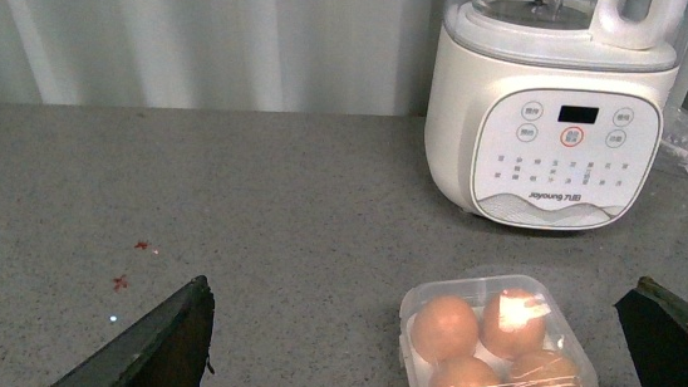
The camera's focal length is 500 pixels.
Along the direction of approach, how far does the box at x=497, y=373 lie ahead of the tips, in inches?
4.9 inches.
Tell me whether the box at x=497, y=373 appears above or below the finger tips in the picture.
Below.
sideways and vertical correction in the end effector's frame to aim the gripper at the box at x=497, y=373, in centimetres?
Right: 6.5 centimetres, down: 17.2 centimetres.
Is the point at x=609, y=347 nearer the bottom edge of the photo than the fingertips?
Yes.
